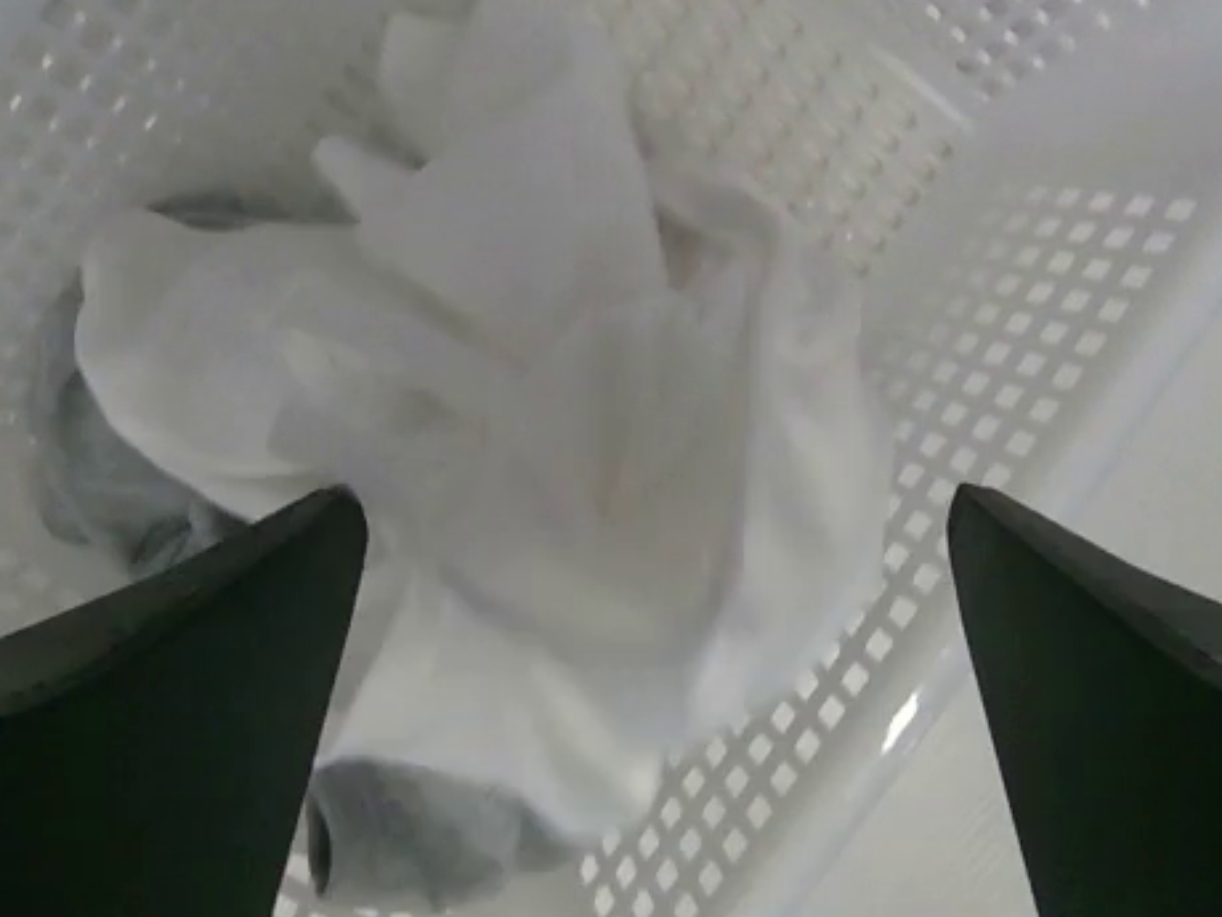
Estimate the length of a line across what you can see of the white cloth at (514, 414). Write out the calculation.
Physical size ≈ 19.6 cm
Opposite edges: (323, 145), (732, 719)
Apparent size = sqrt((732 - 323)^2 + (719 - 145)^2) = 705 px
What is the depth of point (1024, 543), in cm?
12.2
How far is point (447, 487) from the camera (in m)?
0.238
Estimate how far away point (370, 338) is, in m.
0.248
